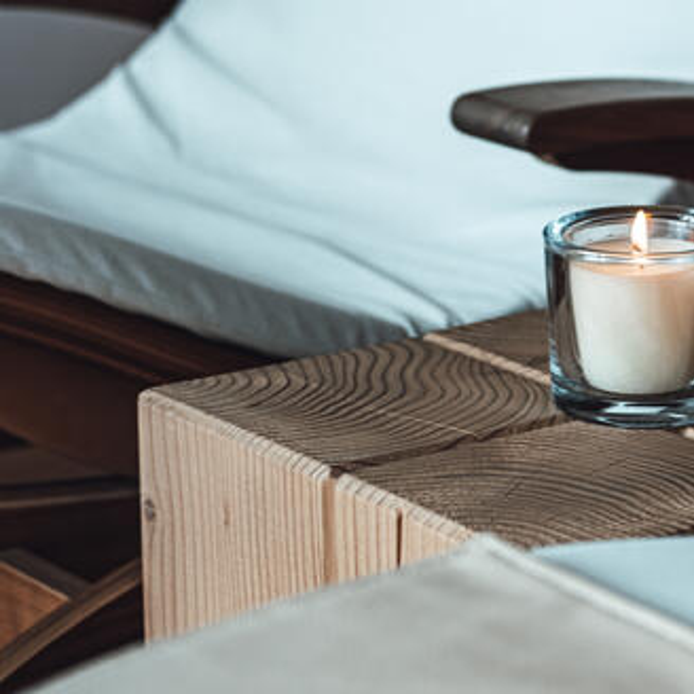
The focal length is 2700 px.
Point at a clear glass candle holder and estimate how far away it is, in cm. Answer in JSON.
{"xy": [644, 314], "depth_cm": 109.4}
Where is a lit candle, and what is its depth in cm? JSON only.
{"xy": [640, 316], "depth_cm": 109.3}
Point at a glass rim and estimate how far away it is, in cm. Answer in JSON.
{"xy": [629, 212], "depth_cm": 114.8}
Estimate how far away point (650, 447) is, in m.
1.08
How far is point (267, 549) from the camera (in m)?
1.09
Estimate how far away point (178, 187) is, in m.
1.63
